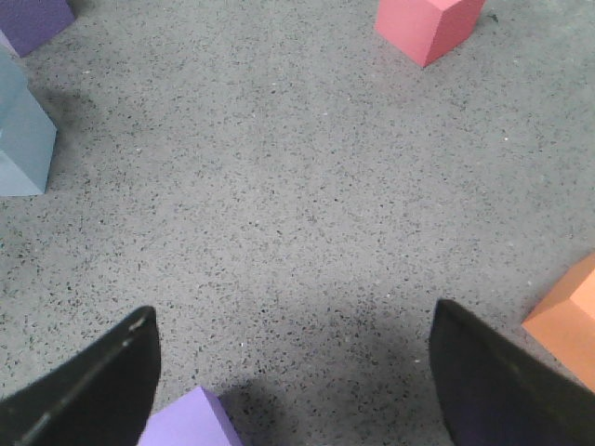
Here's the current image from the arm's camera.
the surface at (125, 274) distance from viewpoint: 31.2 centimeters
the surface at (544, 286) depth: 31.2 centimeters
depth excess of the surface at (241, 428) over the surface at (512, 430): 19.2 centimeters
